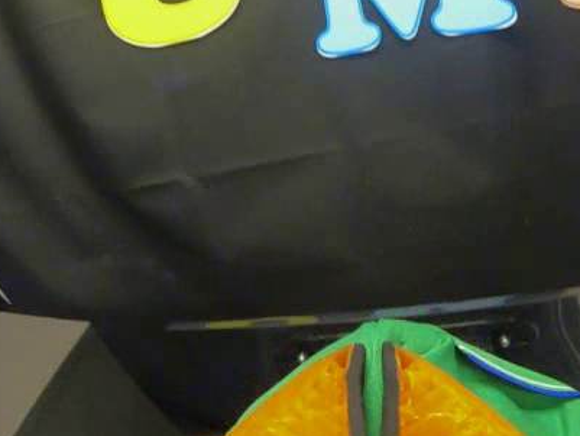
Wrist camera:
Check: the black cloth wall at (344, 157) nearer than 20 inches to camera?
no
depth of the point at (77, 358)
Its depth is about 14.4 inches.
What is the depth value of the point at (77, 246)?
38.0 inches or so.
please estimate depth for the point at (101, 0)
Roughly 30.1 inches from the viewpoint.
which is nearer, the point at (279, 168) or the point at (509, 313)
Should be the point at (509, 313).
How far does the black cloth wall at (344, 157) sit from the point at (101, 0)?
About 23.1 inches, straight-line.
